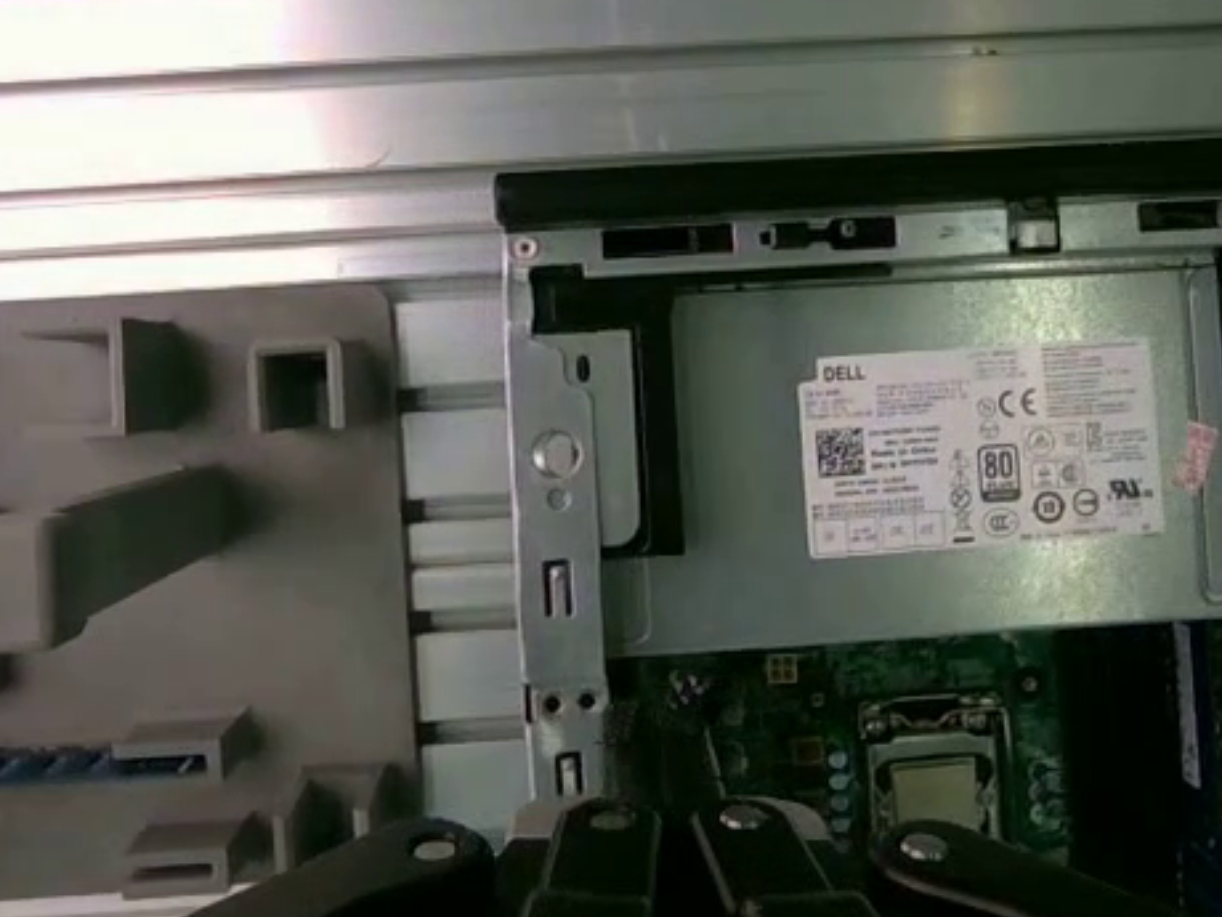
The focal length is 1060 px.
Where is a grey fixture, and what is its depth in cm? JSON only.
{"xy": [65, 562], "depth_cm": 23.9}
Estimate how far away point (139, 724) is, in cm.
36.6
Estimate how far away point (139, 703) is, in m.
0.366
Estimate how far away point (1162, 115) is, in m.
0.386
